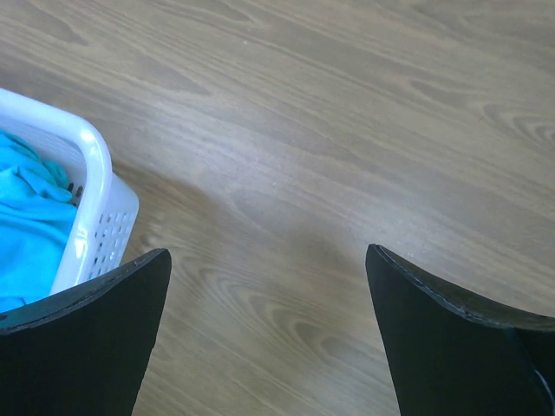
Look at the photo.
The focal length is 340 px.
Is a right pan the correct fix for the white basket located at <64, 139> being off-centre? No.
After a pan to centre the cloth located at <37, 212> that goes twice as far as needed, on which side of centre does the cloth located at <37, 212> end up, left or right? Right.
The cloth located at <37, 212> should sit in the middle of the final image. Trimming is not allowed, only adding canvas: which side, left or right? Left.
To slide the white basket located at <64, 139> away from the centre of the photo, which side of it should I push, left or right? Right.
